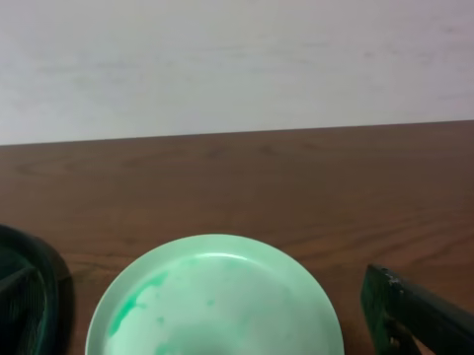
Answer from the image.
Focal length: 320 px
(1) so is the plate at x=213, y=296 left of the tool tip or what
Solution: no
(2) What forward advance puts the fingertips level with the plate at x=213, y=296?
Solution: 140 millimetres
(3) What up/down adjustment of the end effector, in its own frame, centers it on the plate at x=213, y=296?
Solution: 142 millimetres down
